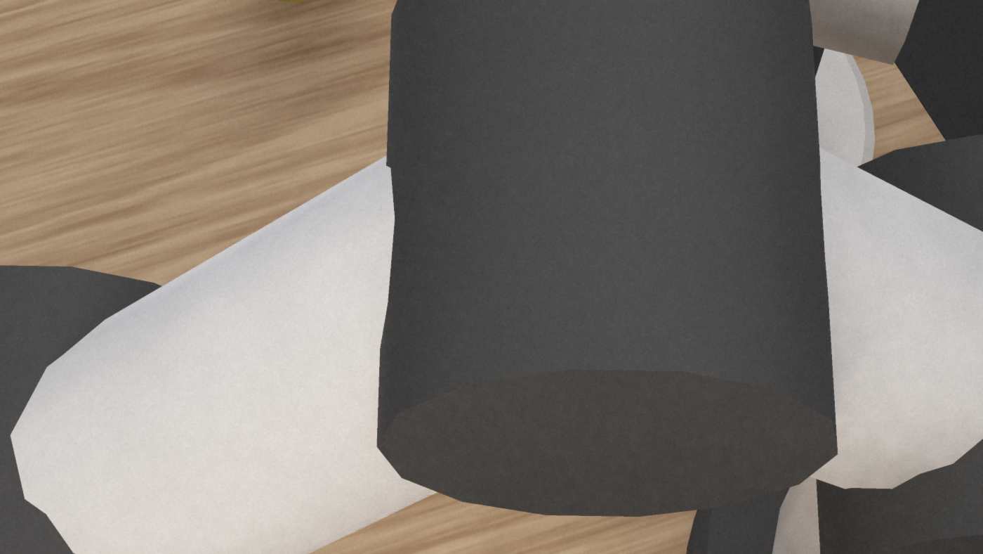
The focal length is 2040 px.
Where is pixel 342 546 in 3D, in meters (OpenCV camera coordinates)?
(-0.049, 0.089, 0.674)

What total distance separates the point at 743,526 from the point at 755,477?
9.22 inches

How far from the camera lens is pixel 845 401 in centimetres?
42.7

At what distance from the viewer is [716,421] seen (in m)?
0.381

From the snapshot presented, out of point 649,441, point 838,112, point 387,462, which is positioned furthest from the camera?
point 838,112

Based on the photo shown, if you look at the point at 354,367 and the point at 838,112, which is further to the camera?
the point at 838,112

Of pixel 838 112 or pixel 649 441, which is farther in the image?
pixel 838 112

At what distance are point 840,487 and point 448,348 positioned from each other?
145 mm

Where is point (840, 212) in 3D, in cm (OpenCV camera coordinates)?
(7.1, -1.3, 41.7)

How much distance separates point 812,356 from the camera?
380 mm

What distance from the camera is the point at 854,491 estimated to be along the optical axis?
47.2cm

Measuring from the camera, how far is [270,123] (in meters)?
0.736

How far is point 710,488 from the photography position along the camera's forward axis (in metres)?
0.419

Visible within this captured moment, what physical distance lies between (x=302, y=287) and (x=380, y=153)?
0.321m

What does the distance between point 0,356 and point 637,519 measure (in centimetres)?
27.6

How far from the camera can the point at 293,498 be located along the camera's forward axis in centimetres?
42.8

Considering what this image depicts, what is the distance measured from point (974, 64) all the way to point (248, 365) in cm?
41.1

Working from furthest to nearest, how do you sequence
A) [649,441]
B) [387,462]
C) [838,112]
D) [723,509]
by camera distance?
1. [838,112]
2. [723,509]
3. [387,462]
4. [649,441]

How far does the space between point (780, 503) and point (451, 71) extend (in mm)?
291

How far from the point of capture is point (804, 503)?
58.0 centimetres

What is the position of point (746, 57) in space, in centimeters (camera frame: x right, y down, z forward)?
(4.9, -4.2, 39.1)

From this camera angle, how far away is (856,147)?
69.5 cm
